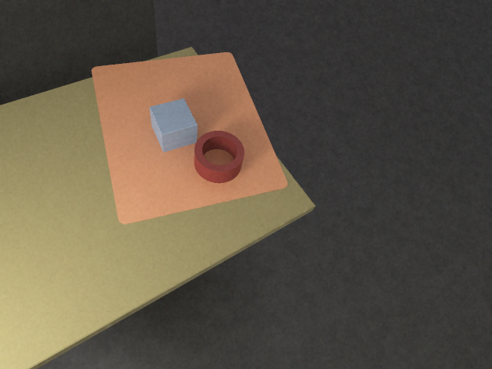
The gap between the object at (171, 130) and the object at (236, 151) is 1.8 centimeters.
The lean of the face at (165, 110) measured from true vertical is 90 degrees.
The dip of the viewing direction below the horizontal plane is 59 degrees.
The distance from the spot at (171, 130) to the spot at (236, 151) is 14.7 centimeters.
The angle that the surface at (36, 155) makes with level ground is 0 degrees.
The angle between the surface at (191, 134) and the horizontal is 90 degrees.
